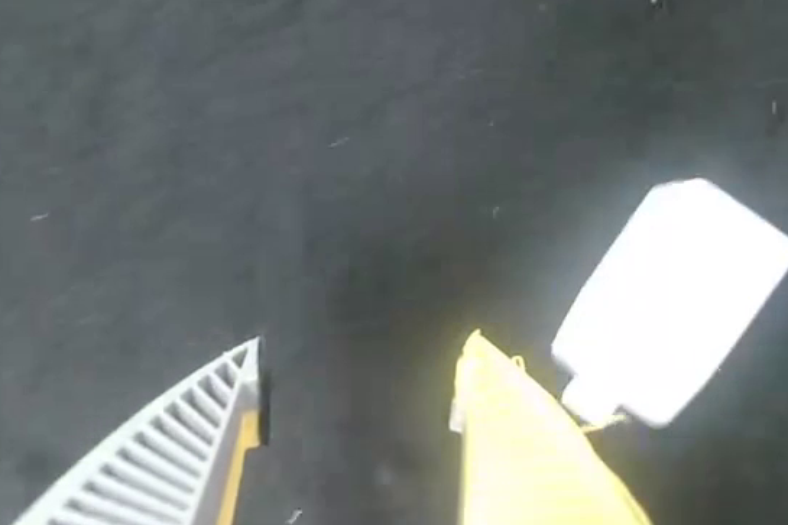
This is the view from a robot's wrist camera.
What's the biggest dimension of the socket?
63 millimetres
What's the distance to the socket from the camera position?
152 millimetres
